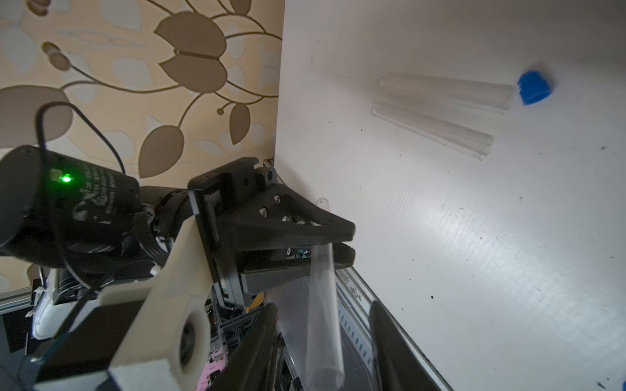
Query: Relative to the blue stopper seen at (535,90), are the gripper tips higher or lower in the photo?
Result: Lower
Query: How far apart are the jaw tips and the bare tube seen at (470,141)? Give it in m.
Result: 0.21 m
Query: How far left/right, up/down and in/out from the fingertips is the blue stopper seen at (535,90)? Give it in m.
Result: Right: 0.16 m, up: 0.08 m, forward: 0.12 m
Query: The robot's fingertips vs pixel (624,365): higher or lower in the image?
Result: Higher
